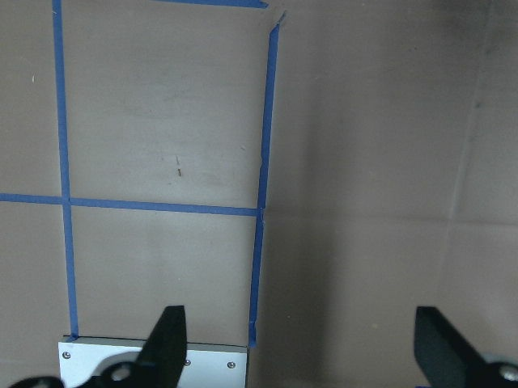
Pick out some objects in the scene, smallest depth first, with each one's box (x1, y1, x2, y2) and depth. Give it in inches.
blue tape: [248, 21, 280, 347], 16.7 in
blue tape: [52, 0, 79, 339], 17.9 in
blue tape: [0, 193, 62, 205], 18.5 in
white metal plate: [58, 338, 248, 388], 20.2 in

